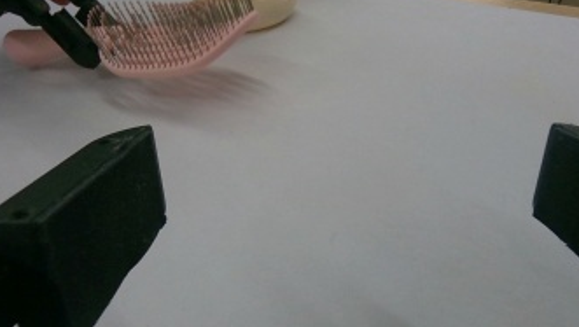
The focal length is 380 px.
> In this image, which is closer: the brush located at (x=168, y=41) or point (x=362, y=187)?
point (x=362, y=187)
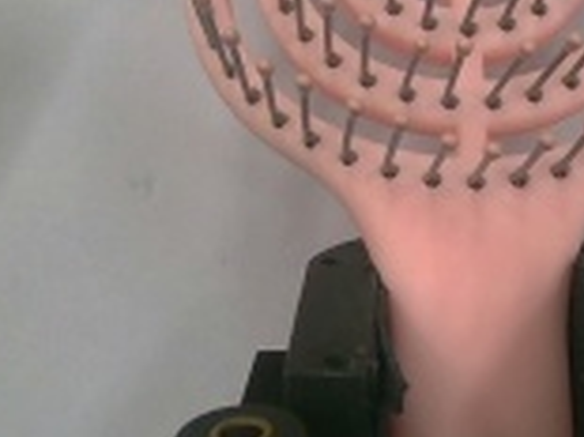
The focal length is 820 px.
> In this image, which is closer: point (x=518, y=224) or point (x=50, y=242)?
point (x=518, y=224)
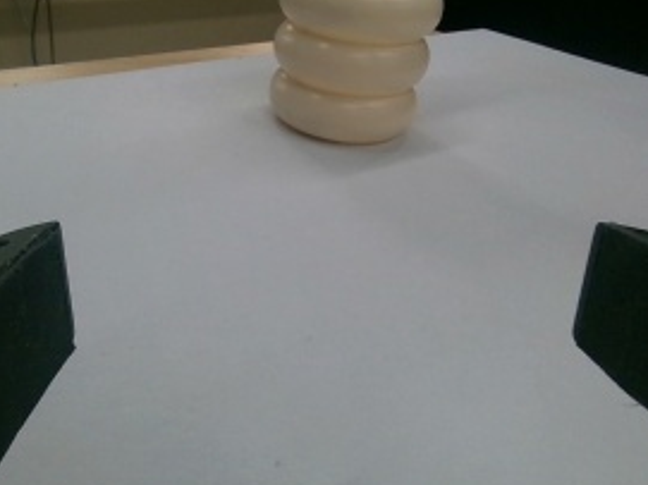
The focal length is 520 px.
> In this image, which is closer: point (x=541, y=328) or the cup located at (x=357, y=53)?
point (x=541, y=328)
